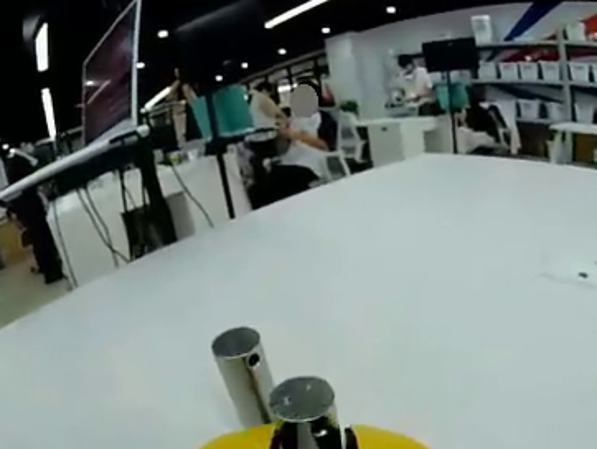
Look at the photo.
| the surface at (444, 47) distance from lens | 325.8 centimeters. |
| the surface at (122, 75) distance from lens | 49.6 centimeters. |
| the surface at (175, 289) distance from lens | 33.5 centimeters. |
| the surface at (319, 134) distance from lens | 257.3 centimeters. |
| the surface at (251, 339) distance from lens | 12.4 centimeters. |
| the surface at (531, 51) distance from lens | 374.0 centimeters. |
